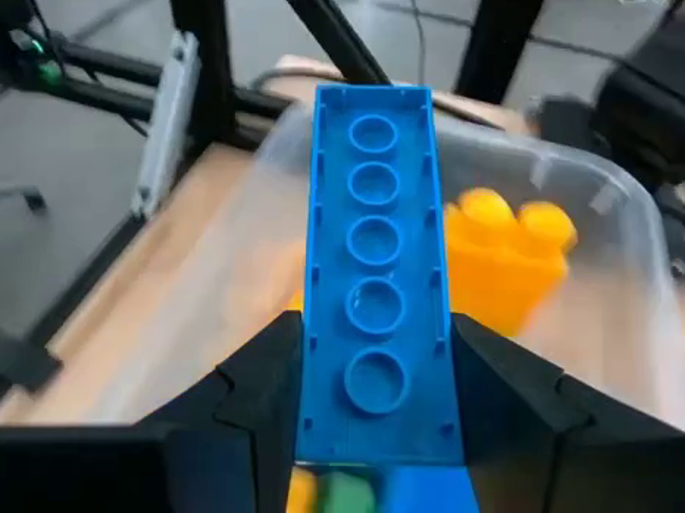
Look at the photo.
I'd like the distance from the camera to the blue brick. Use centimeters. The depth is 9.4 centimeters.
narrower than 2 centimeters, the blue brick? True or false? false
